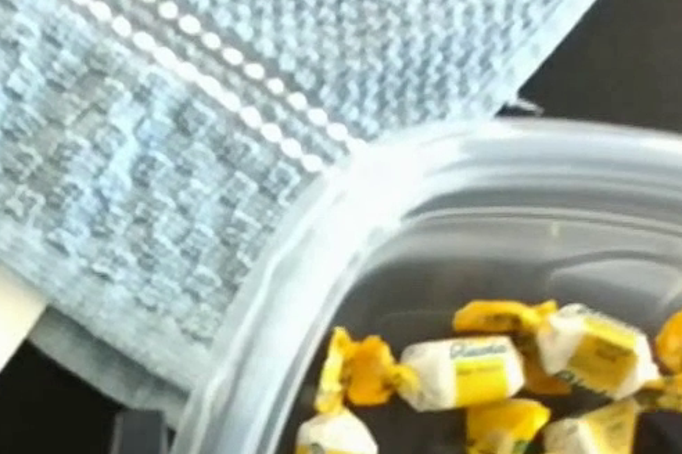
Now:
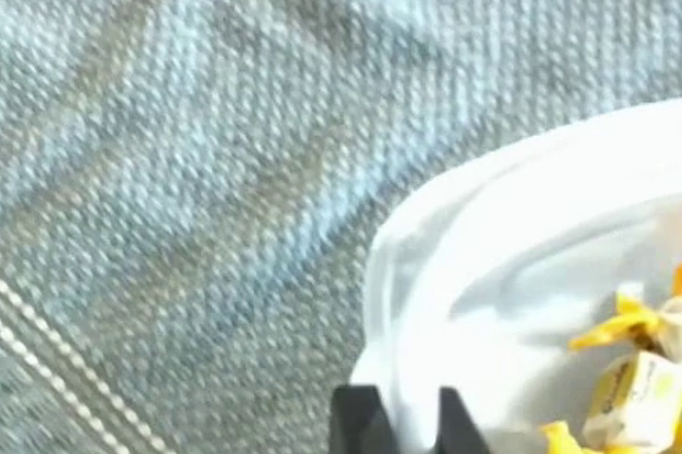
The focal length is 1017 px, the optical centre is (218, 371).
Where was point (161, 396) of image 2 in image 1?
out of view
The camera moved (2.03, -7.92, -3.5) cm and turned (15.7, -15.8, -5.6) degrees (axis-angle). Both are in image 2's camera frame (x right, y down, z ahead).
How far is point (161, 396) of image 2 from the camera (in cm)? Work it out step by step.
Match in image 1: out of view, so can't triangulate
Depth by eye ≈ 28.1 cm
